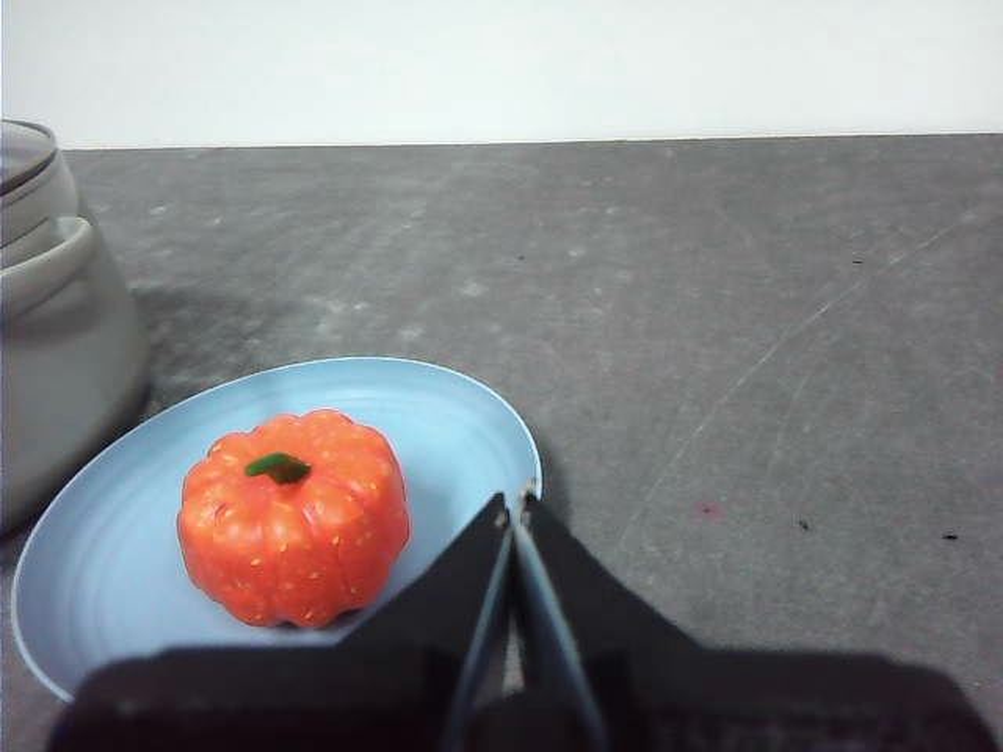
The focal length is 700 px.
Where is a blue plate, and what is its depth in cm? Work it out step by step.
Position in the image: (105, 594)
Edges: (18, 566), (537, 456)
Apparent span = √((537 - 18)² + (566 - 456)²) = 531 px
Real span ≈ 19.9 cm
Depth = focal length · real span / apparent span = 700 · 19.9 / 531 = 26.2 cm
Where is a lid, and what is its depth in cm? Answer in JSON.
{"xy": [28, 144], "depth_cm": 34.2}
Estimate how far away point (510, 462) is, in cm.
30.7
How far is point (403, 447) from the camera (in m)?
0.338
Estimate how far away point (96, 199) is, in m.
0.698
